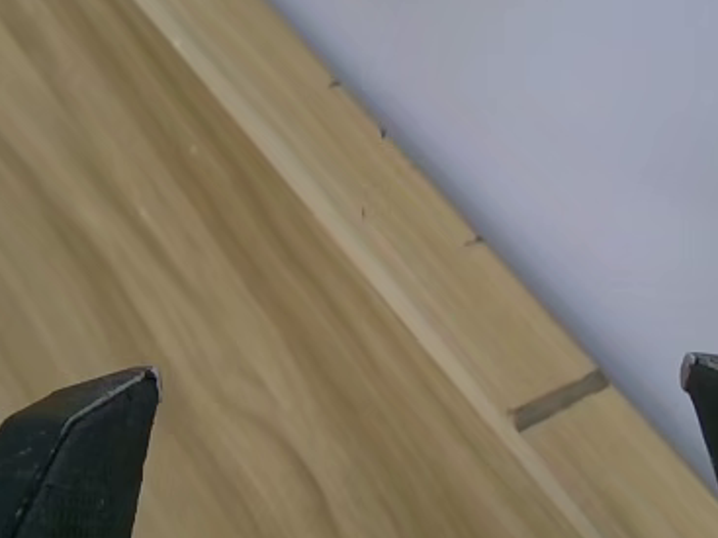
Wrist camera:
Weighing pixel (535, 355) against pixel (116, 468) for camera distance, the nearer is pixel (116, 468).
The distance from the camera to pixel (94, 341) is two hundred forty-seven millimetres.
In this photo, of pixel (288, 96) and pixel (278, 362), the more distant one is pixel (288, 96).
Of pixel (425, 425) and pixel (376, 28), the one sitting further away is pixel (376, 28).
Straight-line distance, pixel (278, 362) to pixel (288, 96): one hundred nineteen millimetres.
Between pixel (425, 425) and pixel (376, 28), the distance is one hundred sixty-two millimetres.
